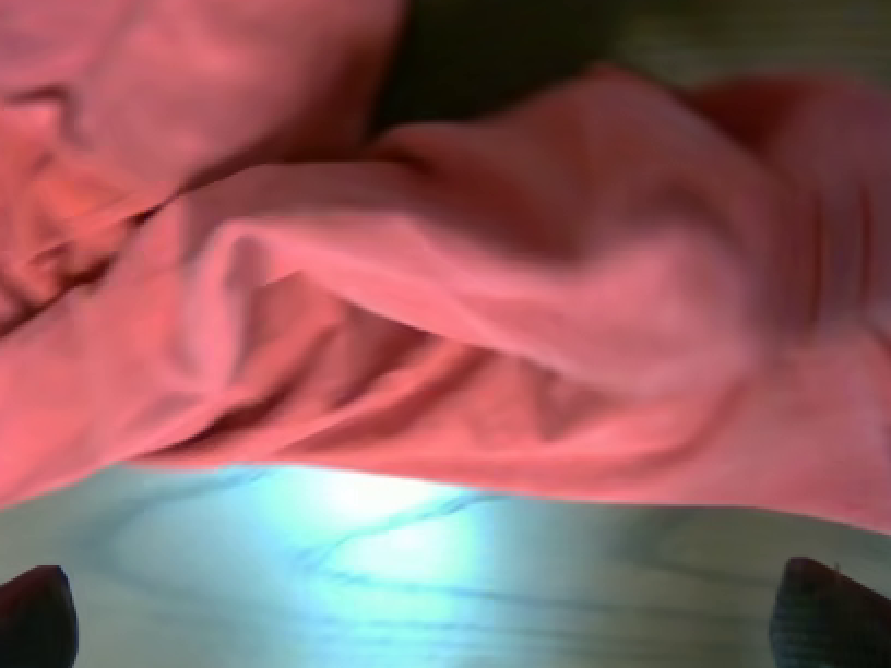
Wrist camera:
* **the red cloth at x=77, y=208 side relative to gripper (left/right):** left
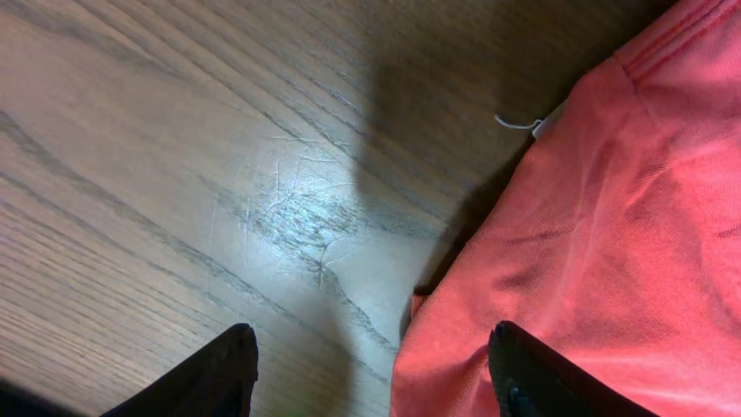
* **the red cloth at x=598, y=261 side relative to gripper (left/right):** right
